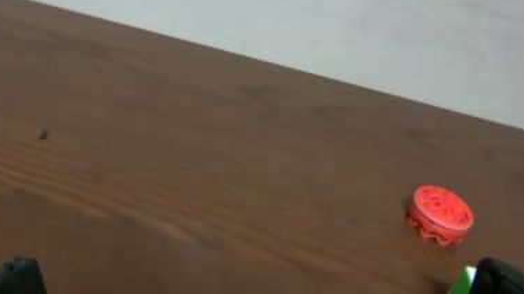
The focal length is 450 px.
the orange round toy at (x=441, y=214) width, estimated (centimeters) ... 5
camera-to-orange round toy at (x=441, y=214) distance (centimeters) ... 38
